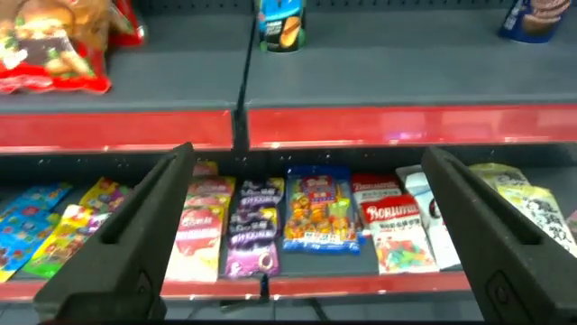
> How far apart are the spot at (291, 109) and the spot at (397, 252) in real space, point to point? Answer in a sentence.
That's roughly 45.5 centimetres.
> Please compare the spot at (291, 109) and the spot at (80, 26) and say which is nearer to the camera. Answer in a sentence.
The spot at (291, 109) is closer.
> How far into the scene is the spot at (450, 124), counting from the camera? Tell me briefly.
Roughly 30.9 centimetres.
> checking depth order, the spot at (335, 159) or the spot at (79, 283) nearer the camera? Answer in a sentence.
The spot at (79, 283) is the nearer one.
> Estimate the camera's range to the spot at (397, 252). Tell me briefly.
62.0 centimetres.
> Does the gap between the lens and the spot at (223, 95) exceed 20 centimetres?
Yes.
